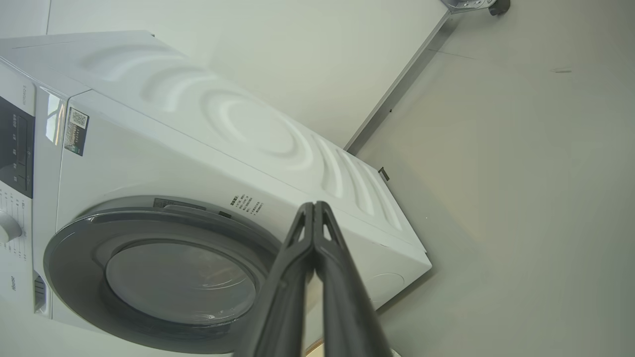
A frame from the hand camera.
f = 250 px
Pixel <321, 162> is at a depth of 57.7 cm.
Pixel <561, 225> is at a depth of 37.8 cm.
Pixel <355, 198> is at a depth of 54.3 cm.
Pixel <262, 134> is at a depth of 50.8 cm.
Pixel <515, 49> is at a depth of 59.9 cm.
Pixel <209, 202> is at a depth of 37.2 cm.
